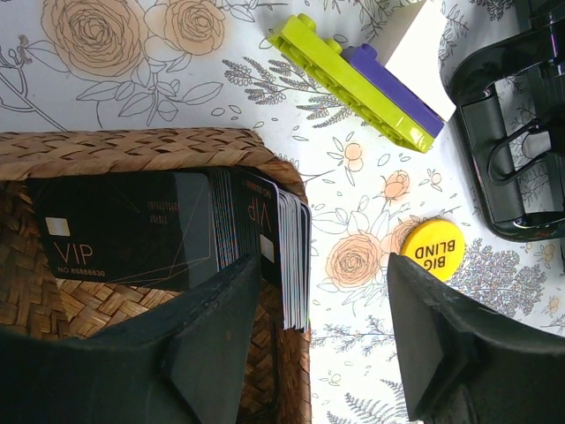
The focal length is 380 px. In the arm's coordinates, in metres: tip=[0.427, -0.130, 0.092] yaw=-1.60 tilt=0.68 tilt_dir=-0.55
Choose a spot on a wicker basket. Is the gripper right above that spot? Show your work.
Wicker basket: at (11, 295)
Spot straight below the gripper: (277, 211)
Gap right in the picture ≈ -0.114 m
Gap up in the picture ≈ -0.008 m
Picture right, in the arm's axes = (cos(yaw), sin(yaw)) = (cos(-1.60), sin(-1.60)) = (-0.029, -1.000)
Picture up, in the arm's axes = (-sin(yaw), cos(yaw)) = (1.000, -0.029)
Move = gap right × picture right + gap up × picture up = -0.114 × (-0.029, -1.000) + (-0.008) × (1.000, -0.029) = (-0.005, 0.114) m
Target = tip + move = (0.427, -0.130) + (-0.005, 0.114) = (0.422, -0.016) m
Length of the move = √((-0.005)² + 0.114²) = 0.114 m
Lined up (within 0.02 m)? 0.114 ≥ 0.02, so no
